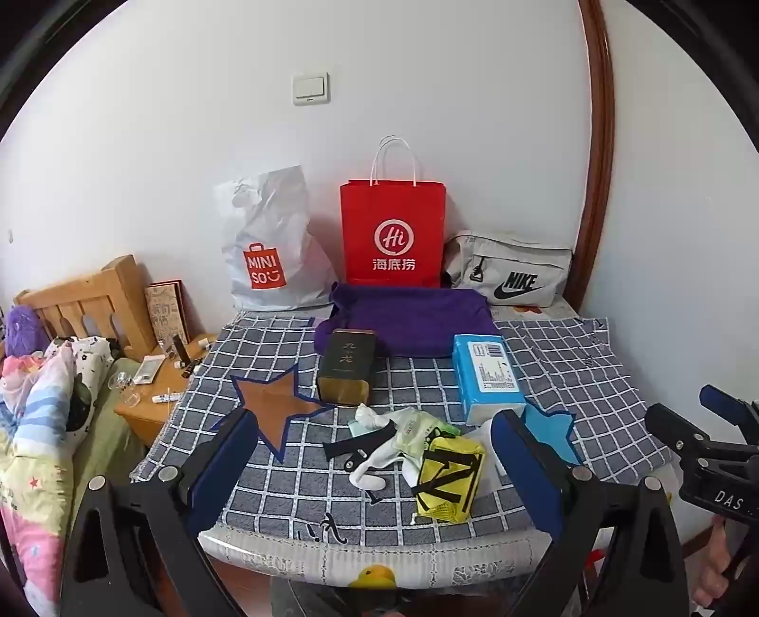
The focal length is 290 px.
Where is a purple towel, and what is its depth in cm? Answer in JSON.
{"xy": [415, 322], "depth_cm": 63.0}
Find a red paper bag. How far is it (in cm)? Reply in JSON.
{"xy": [393, 221], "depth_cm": 60.6}
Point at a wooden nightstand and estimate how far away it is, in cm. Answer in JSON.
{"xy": [146, 418], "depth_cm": 58.5}
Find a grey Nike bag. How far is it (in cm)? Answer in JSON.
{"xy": [512, 271], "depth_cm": 64.6}
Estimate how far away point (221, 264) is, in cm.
77.2
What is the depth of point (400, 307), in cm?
67.7
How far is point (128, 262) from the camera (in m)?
0.677
